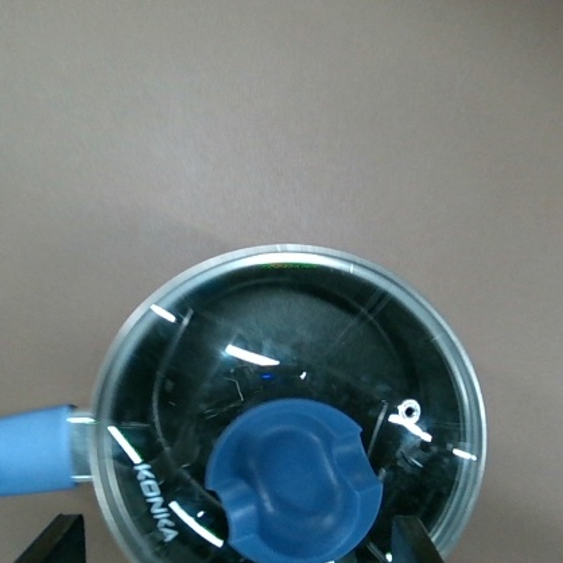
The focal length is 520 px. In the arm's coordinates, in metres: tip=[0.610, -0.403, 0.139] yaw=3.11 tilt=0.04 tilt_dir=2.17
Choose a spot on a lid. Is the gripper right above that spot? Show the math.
Lid: pixel (325, 346)
Where the gripper would land: (243, 493)
Error right in the picture ≈ 0.042 m
Error up in the picture ≈ 0.038 m
Picture right, in the arm's axes = (cos(yaw), sin(yaw)) = (cos(3.11), sin(3.11)) = (-1.000, 0.032)
Picture up, in the arm's axes = (-sin(yaw), cos(yaw)) = (-0.032, -1.000)
Move = error right * picture right + error up * picture up = 0.042 * (-1.000, 0.032) + 0.038 * (-0.032, -1.000) = (-0.043, -0.037) m
New position = tip + move = (0.610, -0.403) + (-0.043, -0.037) = (0.567, -0.440) m
Length of the move = sqrt((-0.043)^2 + (-0.037)^2) = 0.057 m
Lined up (within 0.02 m)? 0.057 >= 0.02, so no
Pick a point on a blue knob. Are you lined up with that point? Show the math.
Blue knob: pixel (291, 477)
Where the gripper would land: (243, 493)
Error right in the picture ≈ 0.018 m
Error up in the picture ≈ 0.005 m
Picture right, in the arm's axes = (cos(yaw), sin(yaw)) = (cos(3.11), sin(3.11)) = (-1.000, 0.032)
Picture up, in the arm's axes = (-sin(yaw), cos(yaw)) = (-0.032, -1.000)
Move = error right * picture right + error up * picture up = 0.018 * (-1.000, 0.032) + 0.005 * (-0.032, -1.000) = (-0.018, -0.004) m
New position = tip + move = (0.610, -0.403) + (-0.018, -0.004) = (0.592, -0.407) m
Length of the move = sqrt((-0.018)^2 + (-0.004)^2) = 0.018 m
Lined up (within 0.02 m)? 0.018 < 0.02, so yes
